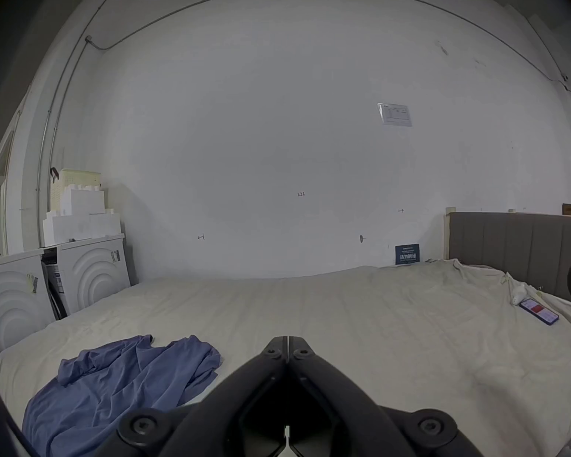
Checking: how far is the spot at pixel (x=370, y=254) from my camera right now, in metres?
1.183 metres
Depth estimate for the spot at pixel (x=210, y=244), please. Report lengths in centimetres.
125.6 centimetres
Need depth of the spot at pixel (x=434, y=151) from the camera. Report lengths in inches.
43.9 inches
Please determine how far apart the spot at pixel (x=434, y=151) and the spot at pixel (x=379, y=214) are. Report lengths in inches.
24.4 inches
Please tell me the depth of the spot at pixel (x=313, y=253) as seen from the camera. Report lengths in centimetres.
120.9 centimetres
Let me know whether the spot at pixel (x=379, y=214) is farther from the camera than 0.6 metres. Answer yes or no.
yes
